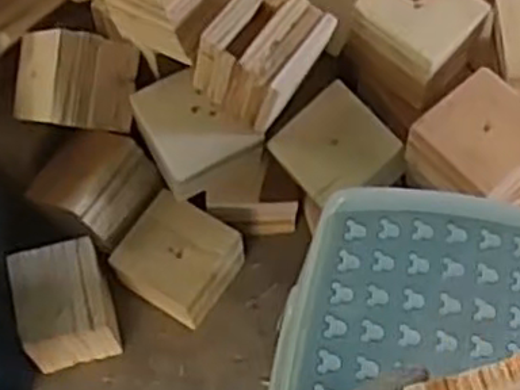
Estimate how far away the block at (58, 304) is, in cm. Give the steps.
Opposite edges: (47, 245), (77, 365)
Real size ≈ 12.1 cm
Size in the image = √((77 − 47)² + (365 − 245)²) = 124 px
Focal length ≈ 840 px
Distance = focal length × real size ÷ size in the image = 840 × 12.1 ÷ 124 = 82.0 cm
